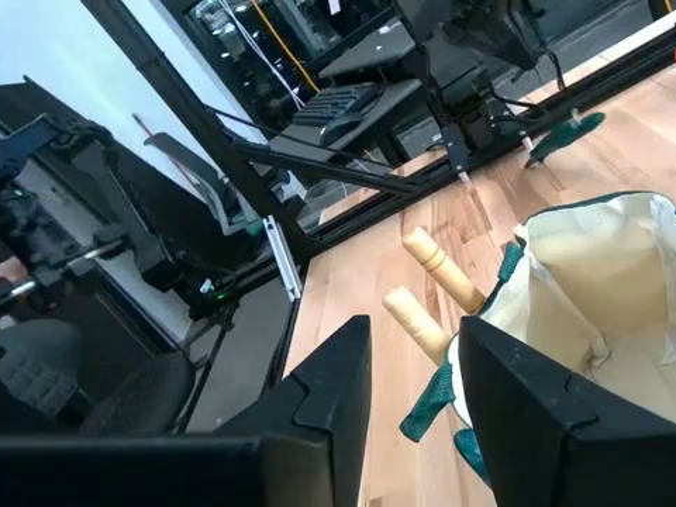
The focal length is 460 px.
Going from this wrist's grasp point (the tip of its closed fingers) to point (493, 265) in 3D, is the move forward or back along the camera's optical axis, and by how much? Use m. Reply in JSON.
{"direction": "forward", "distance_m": 0.409}

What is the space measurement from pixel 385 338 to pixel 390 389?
0.079 metres

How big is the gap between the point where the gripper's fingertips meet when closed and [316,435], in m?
0.057

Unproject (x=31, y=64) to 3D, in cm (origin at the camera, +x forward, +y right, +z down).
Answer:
(304.7, -193.3, -120.2)

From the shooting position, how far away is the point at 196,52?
3.598 metres

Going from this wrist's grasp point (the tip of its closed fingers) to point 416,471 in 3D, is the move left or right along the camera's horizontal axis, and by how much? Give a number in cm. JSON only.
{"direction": "right", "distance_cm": 4.6}

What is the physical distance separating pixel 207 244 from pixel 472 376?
10.752 ft

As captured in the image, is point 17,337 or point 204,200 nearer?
point 17,337

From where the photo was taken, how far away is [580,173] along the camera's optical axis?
0.547 m

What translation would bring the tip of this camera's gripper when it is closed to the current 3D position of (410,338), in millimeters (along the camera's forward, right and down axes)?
(403, 63, 78)

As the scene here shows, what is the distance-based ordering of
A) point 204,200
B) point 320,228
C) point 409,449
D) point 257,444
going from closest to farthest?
point 257,444, point 409,449, point 320,228, point 204,200

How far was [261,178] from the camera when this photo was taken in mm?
771

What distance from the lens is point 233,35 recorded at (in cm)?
356.0

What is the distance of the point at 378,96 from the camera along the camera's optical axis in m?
1.200

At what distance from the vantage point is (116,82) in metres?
3.309

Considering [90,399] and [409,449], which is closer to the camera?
[409,449]

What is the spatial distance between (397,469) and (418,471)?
0.022 m

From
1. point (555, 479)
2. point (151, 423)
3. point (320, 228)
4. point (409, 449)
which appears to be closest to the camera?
point (555, 479)

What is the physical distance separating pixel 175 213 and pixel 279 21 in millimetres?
1609

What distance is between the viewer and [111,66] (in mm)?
3264

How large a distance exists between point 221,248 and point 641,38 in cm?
294.1

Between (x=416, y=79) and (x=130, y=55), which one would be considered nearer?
(x=130, y=55)

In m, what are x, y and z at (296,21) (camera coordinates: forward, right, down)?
(3.390, -0.298, -1.712)

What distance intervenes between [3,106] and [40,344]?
5.528 ft

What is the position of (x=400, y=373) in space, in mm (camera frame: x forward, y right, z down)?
(477, 67, 127)

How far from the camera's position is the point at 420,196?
757 millimetres

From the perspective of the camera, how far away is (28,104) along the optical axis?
2.811 metres
